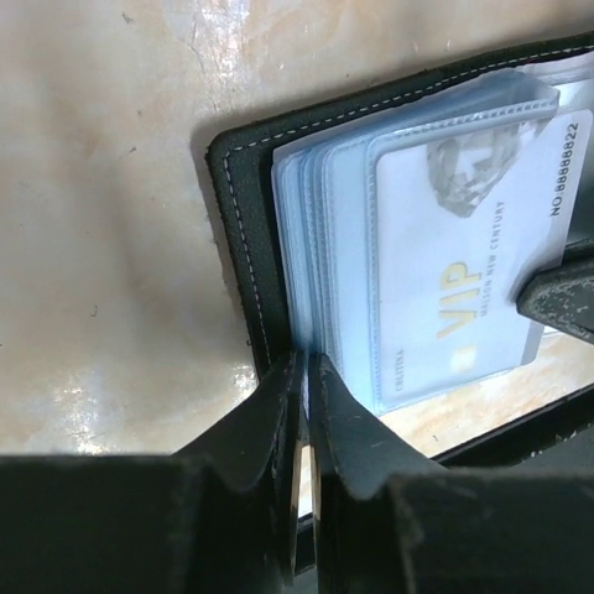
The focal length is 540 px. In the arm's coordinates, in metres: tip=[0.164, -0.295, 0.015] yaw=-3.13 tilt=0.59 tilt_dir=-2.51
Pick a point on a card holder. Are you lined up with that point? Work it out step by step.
Card holder: at (239, 157)
Spot straight below the gripper: (291, 355)
Gap right in the image ≈ -0.015 m
Gap up in the image ≈ 0.061 m
Image right, in the arm's axes = (cos(yaw), sin(yaw)) = (cos(-3.13), sin(-3.13)) = (-1.000, -0.012)
Image up, in the arm's axes = (-sin(yaw), cos(yaw)) = (0.012, -1.000)
Move = gap right × image right + gap up × image up = -0.015 × (-1.000, -0.012) + 0.061 × (0.012, -1.000) = (0.016, -0.061) m
Target = tip + move = (0.164, -0.295) + (0.016, -0.061) = (0.180, -0.356) m
Length of the move = √(0.016² + (-0.061)²) = 0.063 m
Lined up (within 0.02 m)? 0.063 ≥ 0.02, so no
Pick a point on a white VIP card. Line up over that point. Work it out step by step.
White VIP card: at (475, 188)
Spot straight below the gripper: (291, 355)
Gap right in the image ≈ 0.040 m
Gap up in the image ≈ 0.051 m
Image right, in the arm's axes = (cos(yaw), sin(yaw)) = (cos(-3.13), sin(-3.13)) = (-1.000, -0.012)
Image up, in the arm's axes = (-sin(yaw), cos(yaw)) = (0.012, -1.000)
Move = gap right × image right + gap up × image up = 0.040 × (-1.000, -0.012) + 0.051 × (0.012, -1.000) = (-0.039, -0.051) m
Target = tip + move = (0.164, -0.295) + (-0.039, -0.051) = (0.125, -0.346) m
Length of the move = √((-0.039)² + (-0.051)²) = 0.064 m
Lined up before the move (within 0.02 m)? 0.064 ≥ 0.02, so no
